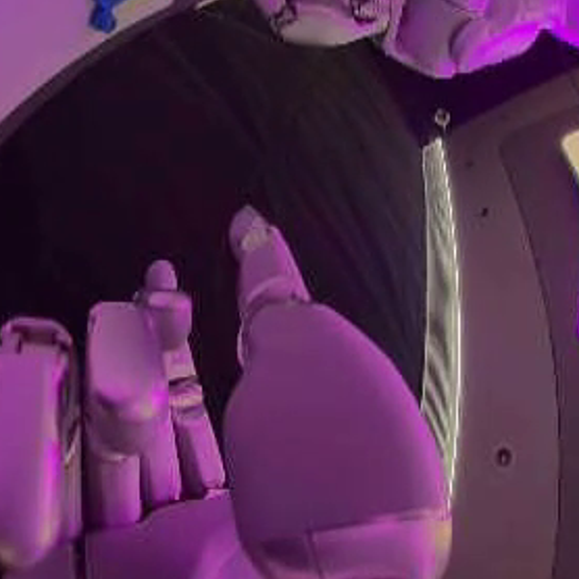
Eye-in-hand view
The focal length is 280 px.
depth at the spot at 319,221	101.5 cm.
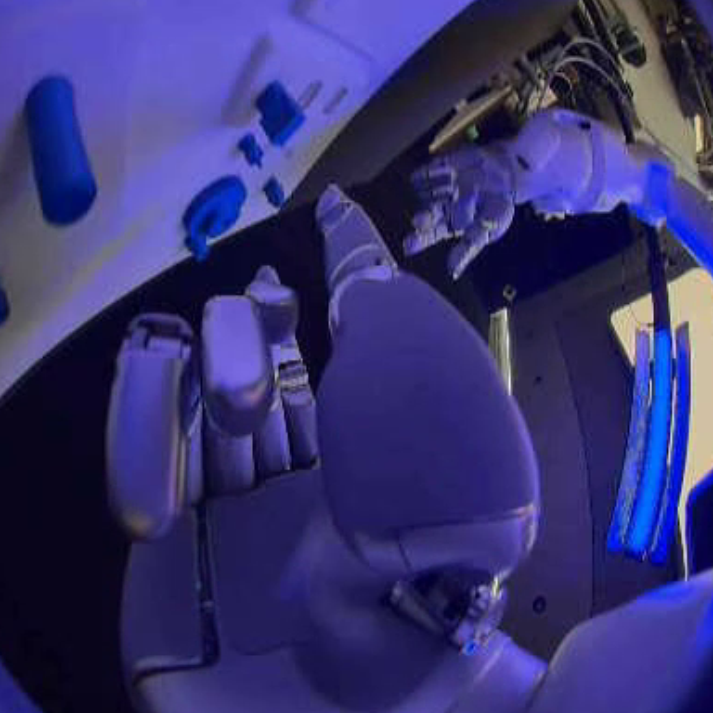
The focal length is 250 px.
depth at the spot at 517,320	248.3 cm.
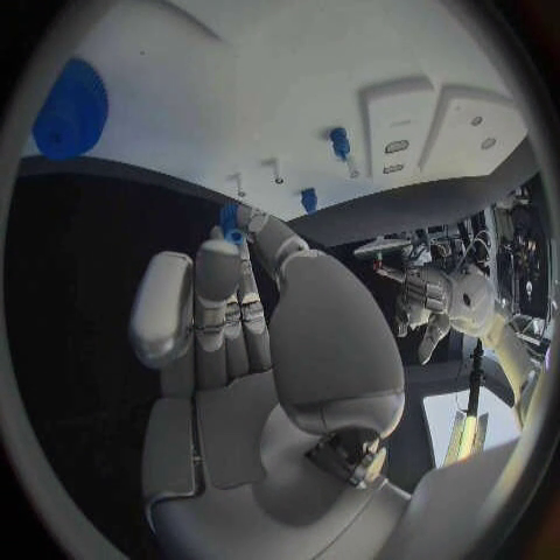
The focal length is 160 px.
depth at the spot at 184,120	7.1 cm.
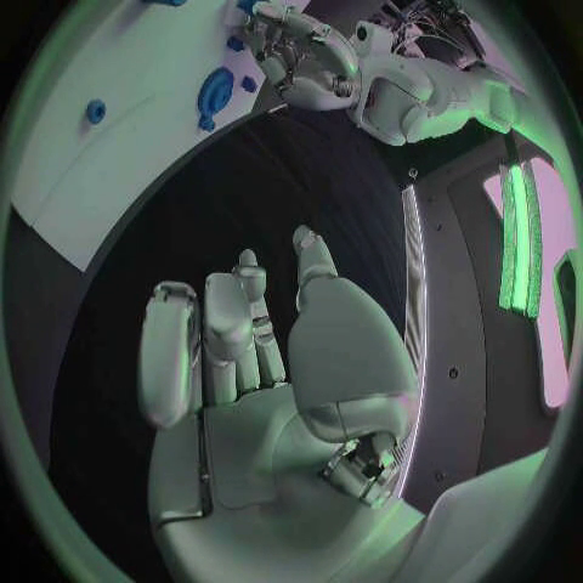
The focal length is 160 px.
depth at the spot at 375,269	112.6 cm.
